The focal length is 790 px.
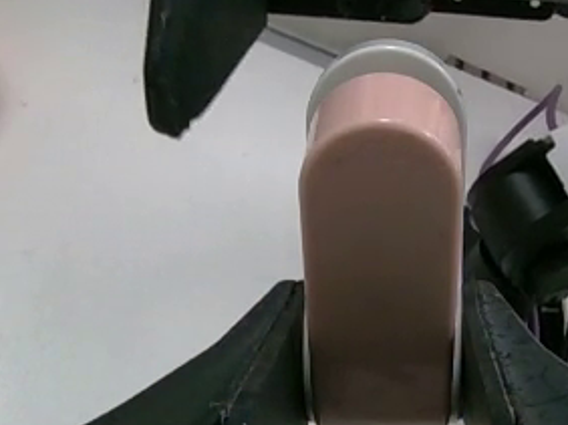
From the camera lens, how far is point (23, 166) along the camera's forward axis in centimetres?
55.4

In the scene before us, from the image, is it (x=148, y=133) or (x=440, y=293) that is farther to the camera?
(x=148, y=133)

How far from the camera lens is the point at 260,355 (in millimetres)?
103

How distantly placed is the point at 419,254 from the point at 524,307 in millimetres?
440

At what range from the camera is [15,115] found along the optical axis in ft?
1.90

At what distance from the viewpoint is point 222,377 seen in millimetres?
96

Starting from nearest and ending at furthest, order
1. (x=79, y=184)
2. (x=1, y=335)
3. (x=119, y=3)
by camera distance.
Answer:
(x=1, y=335), (x=79, y=184), (x=119, y=3)

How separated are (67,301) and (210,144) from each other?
0.18m

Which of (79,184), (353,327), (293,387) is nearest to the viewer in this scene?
(293,387)

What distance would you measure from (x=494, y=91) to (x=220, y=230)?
0.36 meters

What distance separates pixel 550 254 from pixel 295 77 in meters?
0.31

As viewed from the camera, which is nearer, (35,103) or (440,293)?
(440,293)

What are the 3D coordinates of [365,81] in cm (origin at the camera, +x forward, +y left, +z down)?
(11.2, -1.2, -1.9)

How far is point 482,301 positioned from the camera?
0.13m

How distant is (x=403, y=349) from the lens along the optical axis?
11.3 cm

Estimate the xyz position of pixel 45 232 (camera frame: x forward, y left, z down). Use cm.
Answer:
(52.4, 14.6, 1.3)

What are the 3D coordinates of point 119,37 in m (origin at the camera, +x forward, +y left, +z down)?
(0.669, 0.130, -0.142)

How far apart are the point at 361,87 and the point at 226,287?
1.426ft

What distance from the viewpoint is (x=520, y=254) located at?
1.572ft

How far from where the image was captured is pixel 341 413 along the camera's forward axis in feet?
0.28

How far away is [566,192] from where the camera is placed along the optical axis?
0.47 metres

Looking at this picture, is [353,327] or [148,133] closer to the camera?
[353,327]

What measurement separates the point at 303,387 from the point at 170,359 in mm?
410
